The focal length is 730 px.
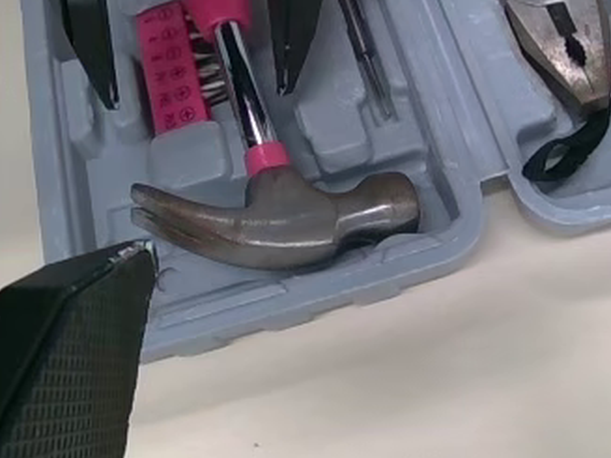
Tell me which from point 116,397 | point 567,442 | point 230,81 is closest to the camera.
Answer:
point 116,397

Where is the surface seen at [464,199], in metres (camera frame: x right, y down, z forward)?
(0.042, -0.008, 0.193)

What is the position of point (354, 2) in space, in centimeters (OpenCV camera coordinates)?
(1.5, -7.0, 22.5)

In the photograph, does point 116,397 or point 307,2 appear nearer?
point 116,397

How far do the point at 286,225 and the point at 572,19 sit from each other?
101 mm

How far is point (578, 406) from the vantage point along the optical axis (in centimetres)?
18.4

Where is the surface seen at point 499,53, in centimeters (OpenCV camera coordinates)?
(5.6, -5.1, 20.8)

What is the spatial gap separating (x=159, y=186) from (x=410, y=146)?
73 millimetres

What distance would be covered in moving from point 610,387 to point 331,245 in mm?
79

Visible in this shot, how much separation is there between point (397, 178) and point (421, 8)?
5.6 cm

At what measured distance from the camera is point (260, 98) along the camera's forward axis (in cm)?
21.3

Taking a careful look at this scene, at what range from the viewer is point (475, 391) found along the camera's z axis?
19.0 centimetres

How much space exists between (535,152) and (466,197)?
25 mm

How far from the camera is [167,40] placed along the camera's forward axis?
22.9 cm

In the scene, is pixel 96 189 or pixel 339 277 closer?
pixel 339 277

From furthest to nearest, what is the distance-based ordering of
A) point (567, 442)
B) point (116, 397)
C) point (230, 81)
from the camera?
1. point (230, 81)
2. point (567, 442)
3. point (116, 397)

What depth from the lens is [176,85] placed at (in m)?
0.223

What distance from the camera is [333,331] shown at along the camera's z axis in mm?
201

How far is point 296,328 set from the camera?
0.663ft

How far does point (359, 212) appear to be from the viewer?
7.75 inches

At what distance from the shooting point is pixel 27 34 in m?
0.238

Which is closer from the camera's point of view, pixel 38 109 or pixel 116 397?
pixel 116 397

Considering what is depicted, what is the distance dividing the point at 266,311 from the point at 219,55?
8.0cm
